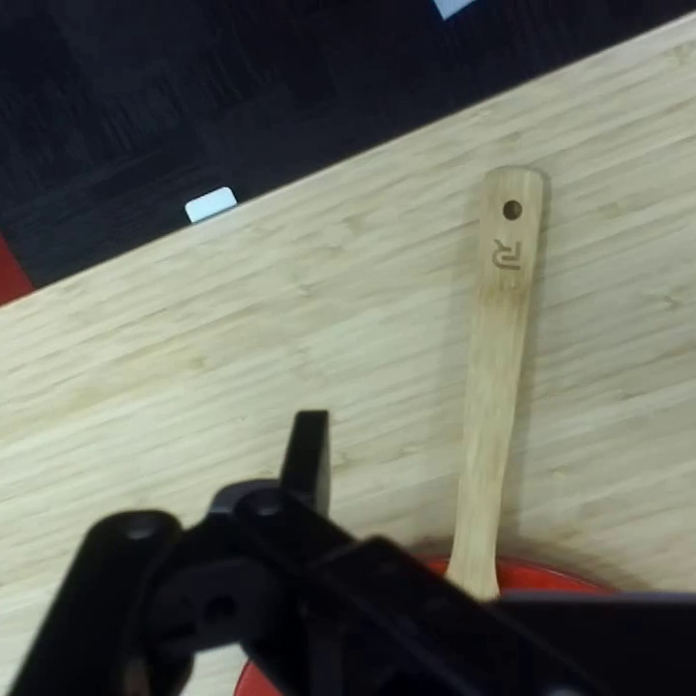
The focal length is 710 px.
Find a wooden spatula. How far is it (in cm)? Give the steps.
Position in the image: (512, 199)
Edge pixels: (467, 380), (517, 385)
Span in pixels = sqrt((517 - 467)^2 + (385 - 380)^2) = 50 px
Real span ≈ 2.2 cm
Distance = focal length * real span / span in pixels = 710 * 2.2 / 50 = 31.2 cm
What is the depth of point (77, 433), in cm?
35.5
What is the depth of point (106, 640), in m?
0.09
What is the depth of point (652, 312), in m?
0.32
